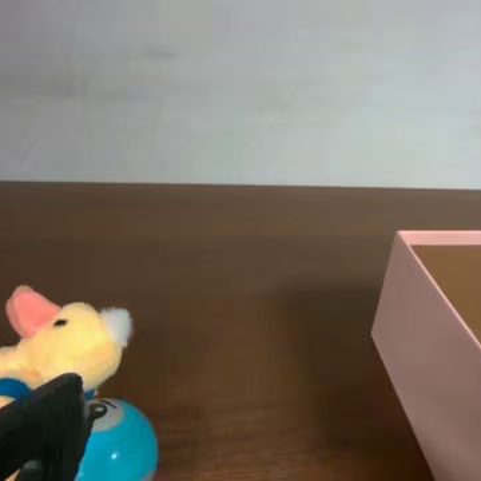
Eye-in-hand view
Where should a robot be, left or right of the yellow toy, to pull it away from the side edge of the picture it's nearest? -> Right.
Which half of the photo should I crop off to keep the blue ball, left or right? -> Right.
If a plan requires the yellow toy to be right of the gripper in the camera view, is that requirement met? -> No.
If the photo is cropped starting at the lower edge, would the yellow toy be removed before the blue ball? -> No.
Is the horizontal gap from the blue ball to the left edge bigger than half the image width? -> No.
